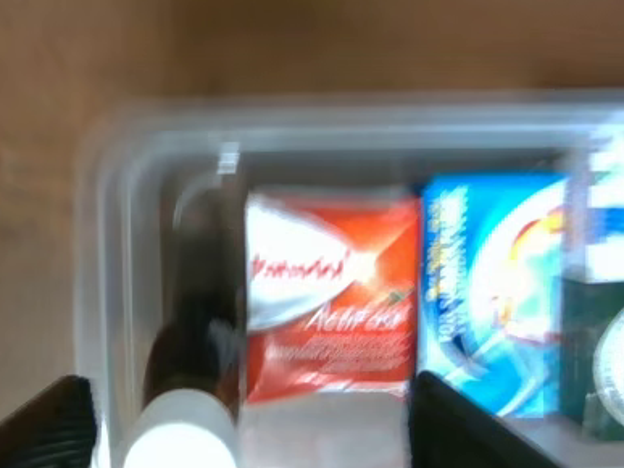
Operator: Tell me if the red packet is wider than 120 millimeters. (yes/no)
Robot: No.
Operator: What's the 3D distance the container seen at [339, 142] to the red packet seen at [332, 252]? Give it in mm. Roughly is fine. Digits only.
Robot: 63
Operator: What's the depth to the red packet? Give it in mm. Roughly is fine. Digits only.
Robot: 206
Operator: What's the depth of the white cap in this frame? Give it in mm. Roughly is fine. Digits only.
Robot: 130
